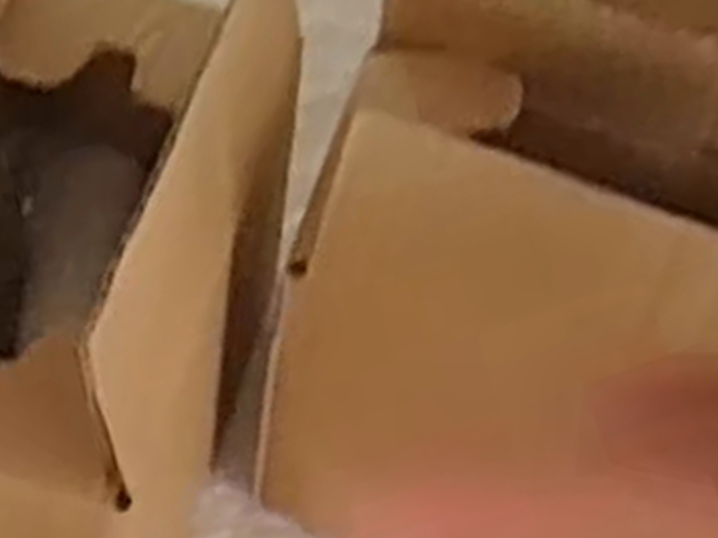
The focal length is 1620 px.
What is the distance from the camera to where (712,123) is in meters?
0.465

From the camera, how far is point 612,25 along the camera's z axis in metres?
0.444

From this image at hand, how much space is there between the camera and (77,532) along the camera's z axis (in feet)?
1.287

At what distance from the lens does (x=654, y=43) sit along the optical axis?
442 millimetres

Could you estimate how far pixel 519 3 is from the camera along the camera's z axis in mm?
452

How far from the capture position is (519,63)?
0.462m

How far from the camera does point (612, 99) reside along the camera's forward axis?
18.20 inches

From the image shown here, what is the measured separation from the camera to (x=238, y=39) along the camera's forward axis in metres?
0.430

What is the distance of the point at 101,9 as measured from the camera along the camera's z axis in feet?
1.629
